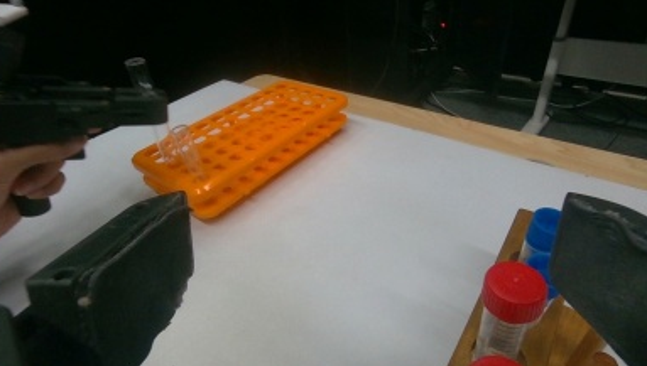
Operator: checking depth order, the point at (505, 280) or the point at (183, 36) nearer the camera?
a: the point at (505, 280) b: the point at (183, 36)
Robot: a
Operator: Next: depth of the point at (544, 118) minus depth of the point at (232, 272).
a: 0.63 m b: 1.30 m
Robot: b
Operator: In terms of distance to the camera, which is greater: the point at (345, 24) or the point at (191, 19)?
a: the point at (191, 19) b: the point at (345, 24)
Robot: b
